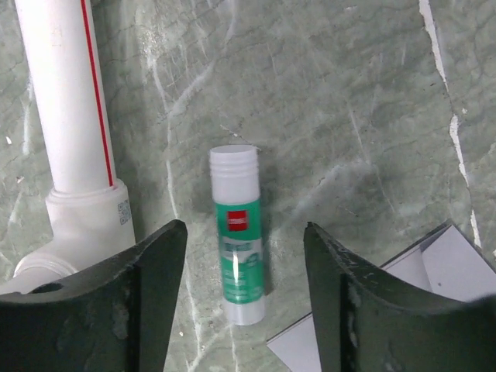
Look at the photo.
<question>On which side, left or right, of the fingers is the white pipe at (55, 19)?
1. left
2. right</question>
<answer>1. left</answer>
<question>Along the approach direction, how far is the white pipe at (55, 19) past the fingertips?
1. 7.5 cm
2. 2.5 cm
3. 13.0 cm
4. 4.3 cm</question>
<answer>4. 4.3 cm</answer>
